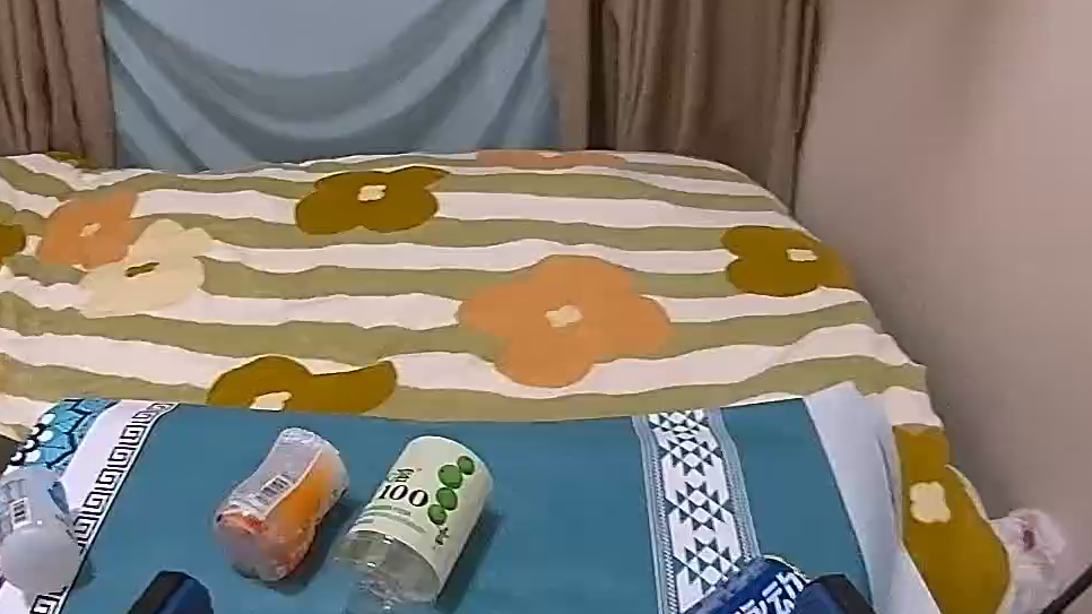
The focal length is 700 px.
Prompt: which direction does the orange cup at pixel (280, 503) need to be dragged to reach the white cup at pixel (34, 526), right or left?
Response: Left

Prompt: Given a 90 millimetres finger opening, is the orange cup at pixel (280, 503) too wide?
Response: Nope

Prompt: Which side of the image would the white cup at pixel (34, 526) move toward on its way to the green-labelled cup at pixel (422, 512), the left or the right?
Response: Right

